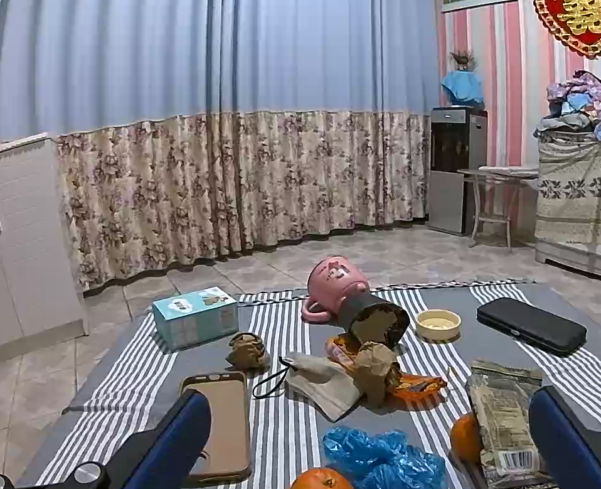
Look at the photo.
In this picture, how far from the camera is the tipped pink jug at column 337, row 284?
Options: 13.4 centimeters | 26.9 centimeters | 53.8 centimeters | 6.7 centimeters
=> 53.8 centimeters
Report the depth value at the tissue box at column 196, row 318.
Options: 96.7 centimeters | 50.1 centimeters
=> 50.1 centimeters
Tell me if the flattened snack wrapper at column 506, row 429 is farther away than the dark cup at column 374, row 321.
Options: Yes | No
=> No
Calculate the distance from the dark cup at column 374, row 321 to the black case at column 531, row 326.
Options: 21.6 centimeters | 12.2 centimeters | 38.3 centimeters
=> 21.6 centimeters
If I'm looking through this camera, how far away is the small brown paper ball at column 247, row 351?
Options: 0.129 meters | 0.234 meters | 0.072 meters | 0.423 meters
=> 0.423 meters
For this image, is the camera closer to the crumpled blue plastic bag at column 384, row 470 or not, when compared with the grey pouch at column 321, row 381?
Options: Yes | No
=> Yes
